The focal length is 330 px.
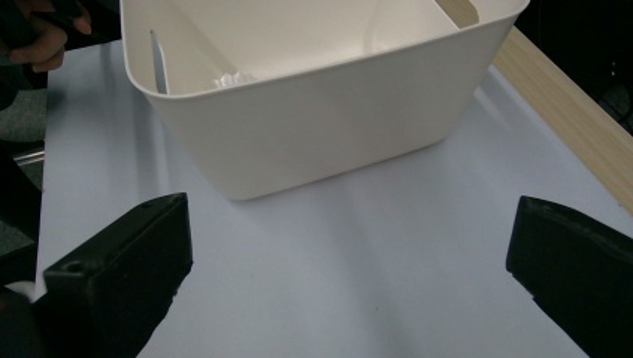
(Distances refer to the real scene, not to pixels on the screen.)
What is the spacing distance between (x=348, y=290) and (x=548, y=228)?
20.4cm

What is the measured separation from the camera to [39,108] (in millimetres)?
1207

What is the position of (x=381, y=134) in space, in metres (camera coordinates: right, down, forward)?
(0.053, -0.036, 0.266)

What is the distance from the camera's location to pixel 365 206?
29.8 centimetres

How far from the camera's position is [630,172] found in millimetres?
336

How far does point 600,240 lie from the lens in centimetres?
6.5

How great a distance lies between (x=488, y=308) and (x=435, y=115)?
15.9 cm

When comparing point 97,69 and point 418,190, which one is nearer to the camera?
point 418,190

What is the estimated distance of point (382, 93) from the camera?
21.5 cm

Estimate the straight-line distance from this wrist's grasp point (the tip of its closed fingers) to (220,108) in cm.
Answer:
10.4

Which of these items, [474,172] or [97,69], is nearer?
[474,172]

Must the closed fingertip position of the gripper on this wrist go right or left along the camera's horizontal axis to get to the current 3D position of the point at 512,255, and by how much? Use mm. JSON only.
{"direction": "right", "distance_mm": 44}

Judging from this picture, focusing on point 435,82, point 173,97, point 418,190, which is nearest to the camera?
point 173,97

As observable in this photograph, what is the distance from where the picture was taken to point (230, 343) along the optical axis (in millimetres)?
243

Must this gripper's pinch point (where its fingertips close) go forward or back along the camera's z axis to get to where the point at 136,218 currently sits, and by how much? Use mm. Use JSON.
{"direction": "back", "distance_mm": 41}

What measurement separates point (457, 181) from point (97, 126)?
37.9 centimetres

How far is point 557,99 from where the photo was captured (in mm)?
388

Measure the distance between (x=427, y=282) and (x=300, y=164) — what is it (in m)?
0.141

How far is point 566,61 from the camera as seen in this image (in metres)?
1.146

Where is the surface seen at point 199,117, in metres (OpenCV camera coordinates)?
(-0.066, -0.035, 0.185)

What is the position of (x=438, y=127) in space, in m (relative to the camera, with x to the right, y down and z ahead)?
(0.109, -0.046, 0.288)

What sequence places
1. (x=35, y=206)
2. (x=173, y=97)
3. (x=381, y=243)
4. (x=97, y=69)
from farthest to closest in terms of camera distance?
(x=35, y=206)
(x=97, y=69)
(x=381, y=243)
(x=173, y=97)

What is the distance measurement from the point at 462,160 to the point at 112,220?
0.337 m

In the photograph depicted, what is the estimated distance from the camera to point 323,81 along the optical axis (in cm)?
18.7

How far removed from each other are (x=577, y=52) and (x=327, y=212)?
129.3cm

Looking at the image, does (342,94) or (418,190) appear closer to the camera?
(342,94)

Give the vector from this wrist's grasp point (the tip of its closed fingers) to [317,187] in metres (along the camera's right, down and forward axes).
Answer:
(-0.008, 0.001, 0.197)
